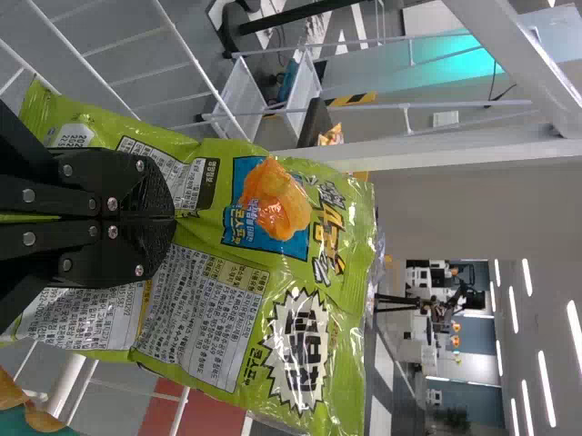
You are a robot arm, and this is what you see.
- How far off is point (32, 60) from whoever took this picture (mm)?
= 1189
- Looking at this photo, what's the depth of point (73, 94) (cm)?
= 131.4
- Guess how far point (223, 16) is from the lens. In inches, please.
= 82.1
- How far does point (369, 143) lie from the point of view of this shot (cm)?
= 24.2
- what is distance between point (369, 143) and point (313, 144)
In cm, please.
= 100.5
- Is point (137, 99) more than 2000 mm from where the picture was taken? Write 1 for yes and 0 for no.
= 0
